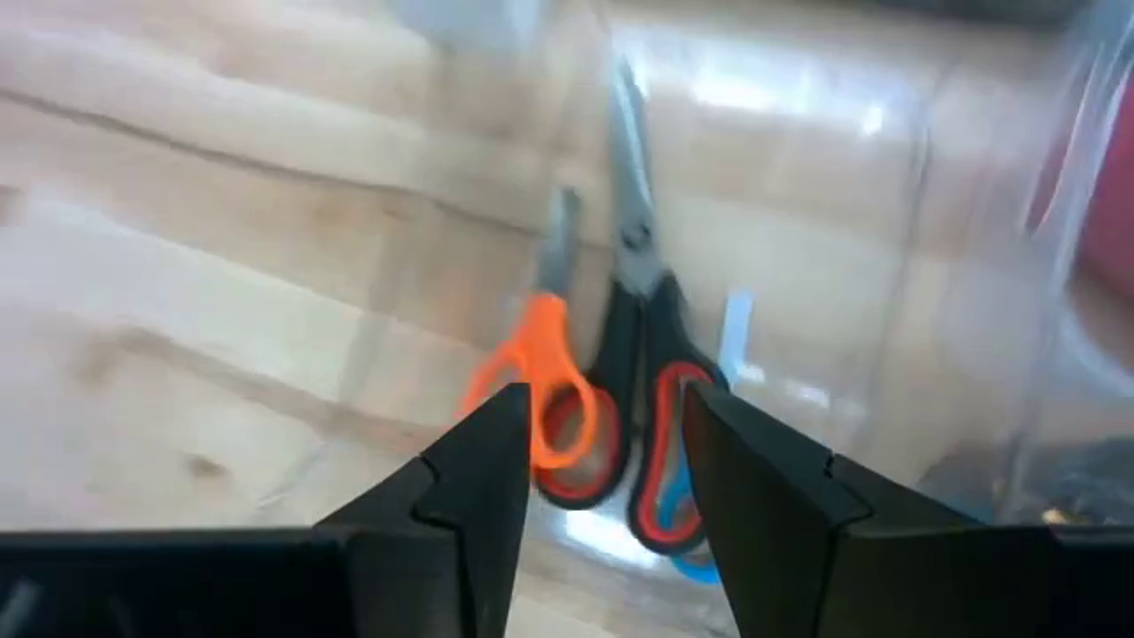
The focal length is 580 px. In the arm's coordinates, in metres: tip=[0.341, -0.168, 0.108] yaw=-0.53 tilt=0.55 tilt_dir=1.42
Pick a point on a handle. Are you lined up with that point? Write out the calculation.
Handle: pixel (679, 364)
Going straight down, the gripper lands at: (661, 408)
Offset right in the picture ≈ 0.008 m
Offset up in the picture ≈ 0.016 m
Picture right, in the arm's axes = (cos(yaw), sin(yaw)) = (cos(-0.53), sin(-0.53)) = (0.863, -0.506)
Picture up, in the arm's axes = (-sin(yaw), cos(yaw)) = (0.506, 0.863)
Move = offset right × picture right + offset up × picture up = 0.008 × (0.863, -0.506) + 0.016 × (0.506, 0.863) = (0.015, 0.010) m
Target = tip + move = (0.341, -0.168) + (0.015, 0.010) = (0.356, -0.158) m
Length of the move = √(0.015² + 0.010²) = 0.018 m
Lined up (within 0.02 m)? 0.018 < 0.02, so yes
